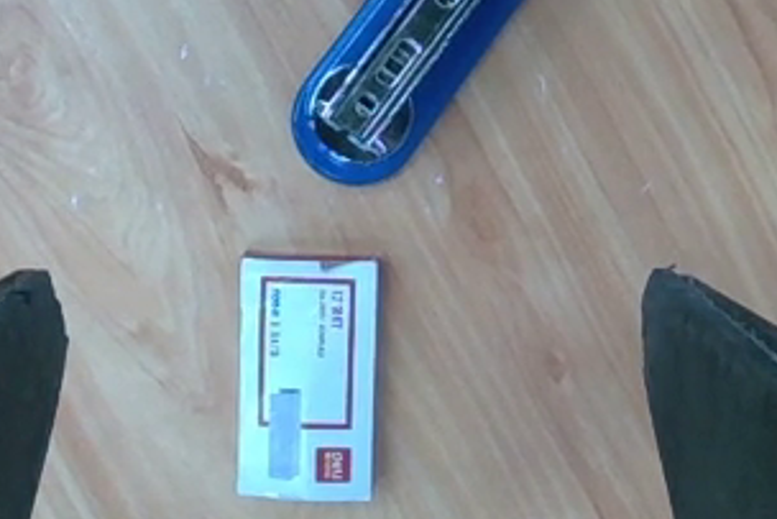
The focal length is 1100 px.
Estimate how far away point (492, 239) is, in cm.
31.8
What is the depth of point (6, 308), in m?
0.127
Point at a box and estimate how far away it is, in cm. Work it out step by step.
Pixel: (305, 410)
Edge pixels: (305, 500), (309, 257)
Apparent size = sqrt((309 - 305)^2 + (500 - 257)^2) = 243 px
True size: about 6.9 cm
Distance from the camera = focal length * true size / apparent size = 1100 * 6.9 / 243 = 31.2 cm
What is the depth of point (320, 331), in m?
0.308
